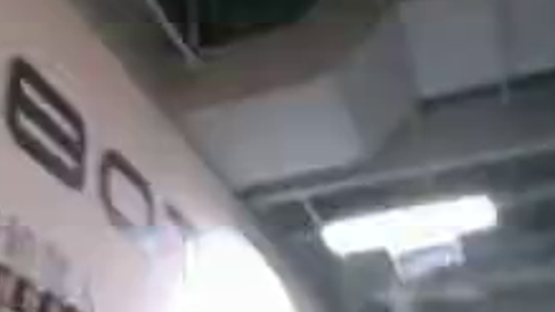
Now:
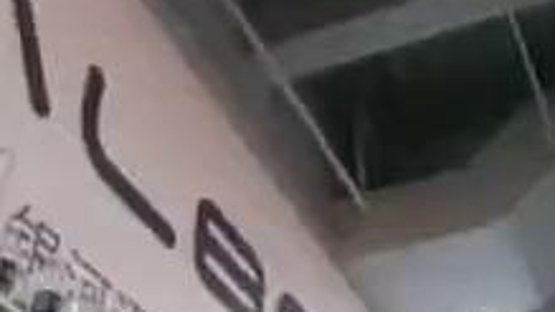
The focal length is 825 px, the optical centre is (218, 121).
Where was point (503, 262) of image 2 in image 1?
[331, 116]
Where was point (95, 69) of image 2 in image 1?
out of view
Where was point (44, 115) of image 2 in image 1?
out of view
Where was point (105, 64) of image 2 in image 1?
out of view
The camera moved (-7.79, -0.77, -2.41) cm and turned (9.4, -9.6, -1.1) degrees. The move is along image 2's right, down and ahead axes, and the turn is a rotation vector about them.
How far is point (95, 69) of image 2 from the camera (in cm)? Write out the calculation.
Same point in image 1: out of view, so can't triangulate
Depth by eye ≈ 132.0 cm
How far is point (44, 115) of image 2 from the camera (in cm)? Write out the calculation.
Same point in image 1: out of view, so can't triangulate
Depth by eye ≈ 116.4 cm
